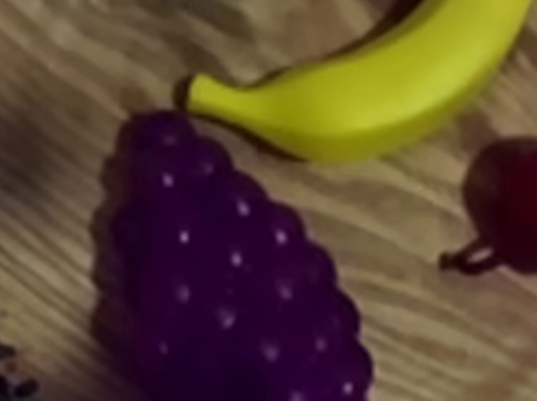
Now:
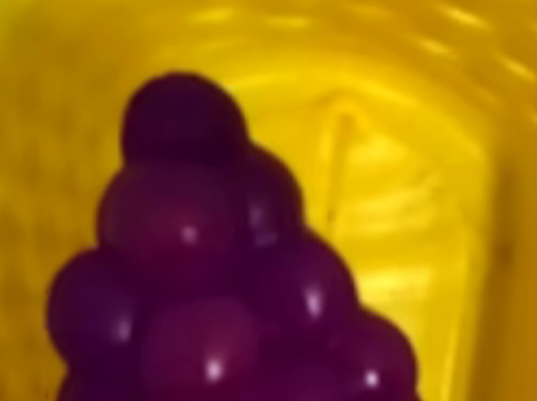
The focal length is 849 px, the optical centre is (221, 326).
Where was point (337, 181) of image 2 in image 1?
out of view
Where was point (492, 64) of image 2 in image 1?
out of view
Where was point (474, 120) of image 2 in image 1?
out of view
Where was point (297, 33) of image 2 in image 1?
out of view
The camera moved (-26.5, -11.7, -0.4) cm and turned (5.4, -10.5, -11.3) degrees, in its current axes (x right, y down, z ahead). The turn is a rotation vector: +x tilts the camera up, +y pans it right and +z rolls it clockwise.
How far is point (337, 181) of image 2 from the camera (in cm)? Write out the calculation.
In image 1: out of view, so can't triangulate
Depth ≈ 28.0 cm
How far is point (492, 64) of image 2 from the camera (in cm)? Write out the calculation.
In image 1: out of view, so can't triangulate
Depth ≈ 24.5 cm
